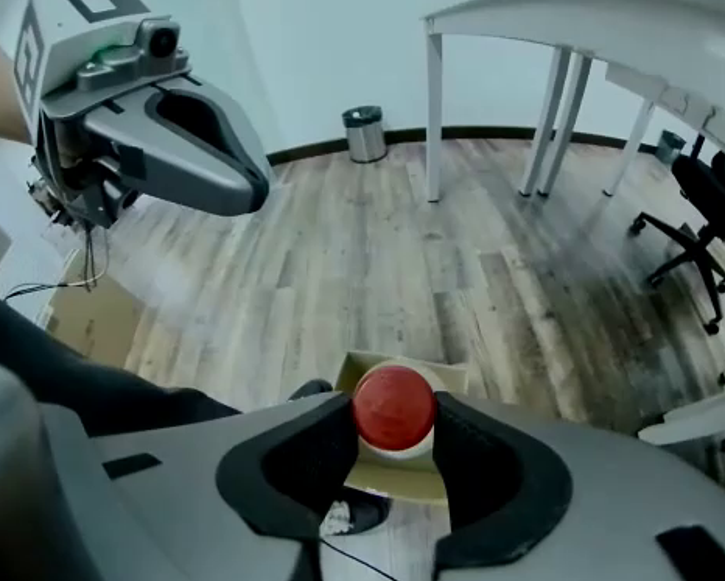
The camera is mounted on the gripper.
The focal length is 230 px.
Operator: Say the depth of point (506,354). (Unit: millimeters) Number only.
Robot: 607
Operator: Need depth of point (372,461) from the camera. (Unit: millimeters) Number only.
Robot: 547
Operator: Could you work out the distance between point (372,461) and point (377,55) (millimeters)? Number only.
Robot: 1848
Operator: Compute the depth of point (255,169) in camera coordinates. (Unit: millimeters) Number only.
Robot: 118
Operator: Tell me which of point (377,55) and point (301,172) is more distant from the lens.
Robot: point (301,172)
Operator: For this image, determine the depth of point (391,232). (Unit: millimeters) Number only.
Robot: 965
